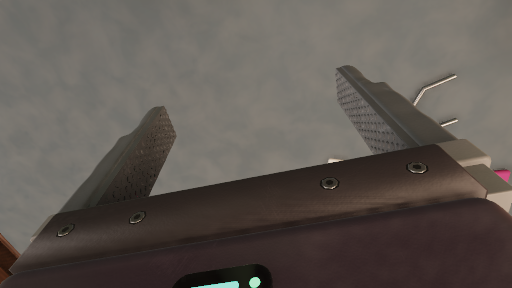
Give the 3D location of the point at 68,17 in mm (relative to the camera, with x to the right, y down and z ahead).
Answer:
(-262, -177, 392)

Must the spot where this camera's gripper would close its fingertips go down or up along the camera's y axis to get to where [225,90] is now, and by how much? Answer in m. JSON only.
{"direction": "up", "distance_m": 0.056}

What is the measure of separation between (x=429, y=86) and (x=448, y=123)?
0.234ft

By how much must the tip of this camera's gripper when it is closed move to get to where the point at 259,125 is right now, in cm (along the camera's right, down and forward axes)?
(0.9, -0.4, 27.1)

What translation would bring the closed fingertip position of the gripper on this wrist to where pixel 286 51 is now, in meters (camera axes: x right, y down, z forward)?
(0.045, -0.102, 0.206)

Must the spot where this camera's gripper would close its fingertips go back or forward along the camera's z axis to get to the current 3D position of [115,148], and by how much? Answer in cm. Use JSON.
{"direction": "back", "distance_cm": 4.3}

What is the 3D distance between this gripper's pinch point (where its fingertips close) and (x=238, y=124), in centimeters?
27.4

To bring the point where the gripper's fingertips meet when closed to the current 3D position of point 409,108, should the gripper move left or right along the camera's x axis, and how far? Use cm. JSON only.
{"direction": "right", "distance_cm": 6.4}

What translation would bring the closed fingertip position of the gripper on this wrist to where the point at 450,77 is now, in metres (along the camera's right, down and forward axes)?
(0.268, -0.065, 0.198)

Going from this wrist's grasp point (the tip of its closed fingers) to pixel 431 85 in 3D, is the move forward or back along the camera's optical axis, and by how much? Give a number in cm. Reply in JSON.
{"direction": "forward", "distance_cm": 20.6}

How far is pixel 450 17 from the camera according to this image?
0.350m

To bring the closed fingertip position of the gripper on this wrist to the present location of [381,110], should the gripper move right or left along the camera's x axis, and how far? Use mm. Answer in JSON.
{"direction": "right", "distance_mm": 55}

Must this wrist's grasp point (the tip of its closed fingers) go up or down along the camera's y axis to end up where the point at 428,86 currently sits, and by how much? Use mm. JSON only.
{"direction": "up", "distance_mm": 54}

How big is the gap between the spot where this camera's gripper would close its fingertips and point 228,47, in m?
0.239

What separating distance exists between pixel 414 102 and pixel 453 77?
0.182 feet

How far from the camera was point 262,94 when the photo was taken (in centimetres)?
42.6

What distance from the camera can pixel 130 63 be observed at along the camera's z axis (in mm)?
419

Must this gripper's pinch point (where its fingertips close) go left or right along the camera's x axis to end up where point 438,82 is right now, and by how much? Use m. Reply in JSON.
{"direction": "right", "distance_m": 0.255}

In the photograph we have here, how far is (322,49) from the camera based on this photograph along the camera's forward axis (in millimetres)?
384
